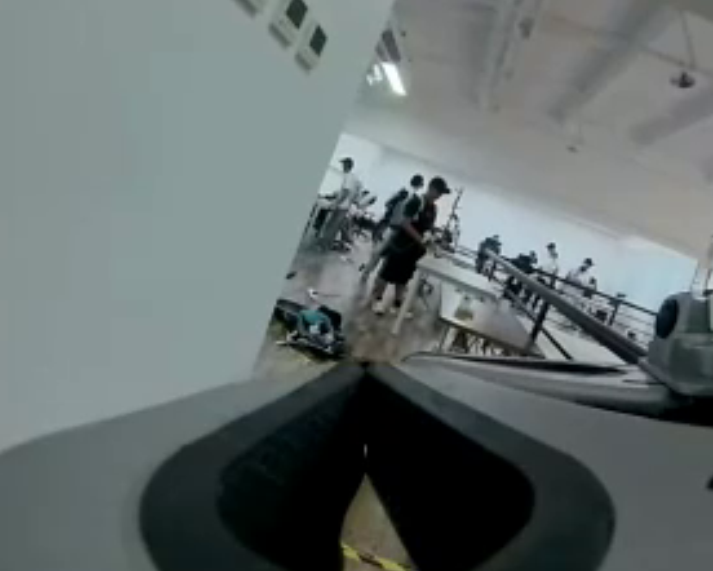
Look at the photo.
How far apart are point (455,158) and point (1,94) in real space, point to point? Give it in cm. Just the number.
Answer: 415.4
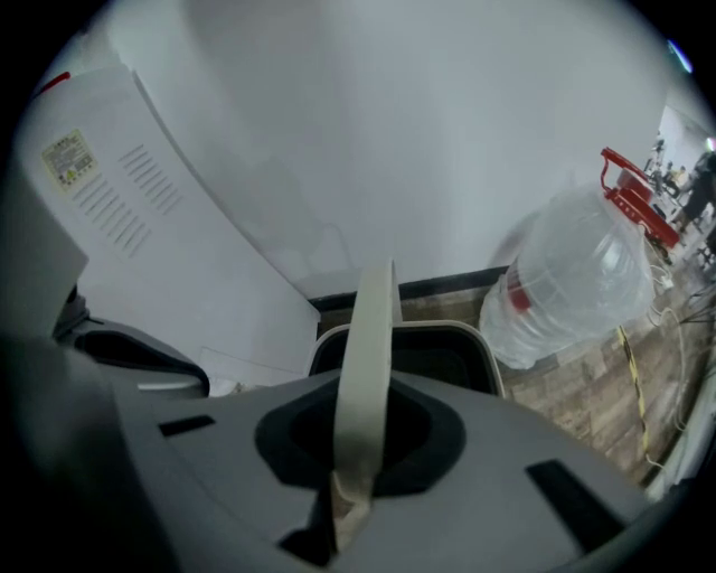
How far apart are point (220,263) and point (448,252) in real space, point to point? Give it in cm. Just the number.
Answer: 51.3
